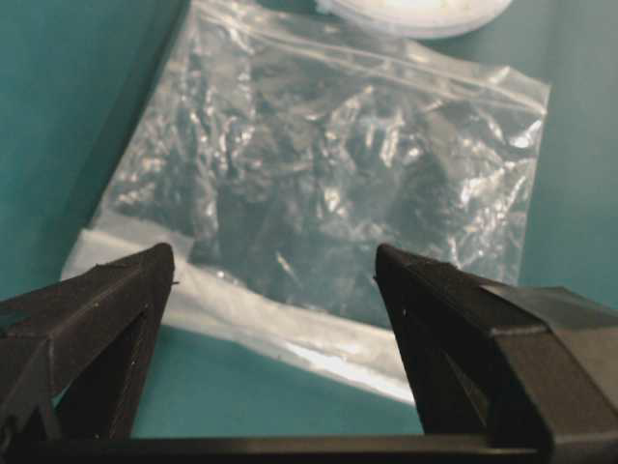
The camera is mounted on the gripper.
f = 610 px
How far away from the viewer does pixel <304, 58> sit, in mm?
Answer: 398
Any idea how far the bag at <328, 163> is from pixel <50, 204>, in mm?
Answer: 161
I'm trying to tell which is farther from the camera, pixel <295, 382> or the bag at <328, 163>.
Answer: bag at <328, 163>
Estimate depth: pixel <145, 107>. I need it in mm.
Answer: 375
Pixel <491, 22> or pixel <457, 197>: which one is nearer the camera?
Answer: pixel <457, 197>
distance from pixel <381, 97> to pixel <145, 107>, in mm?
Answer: 148
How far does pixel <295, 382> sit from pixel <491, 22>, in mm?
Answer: 285
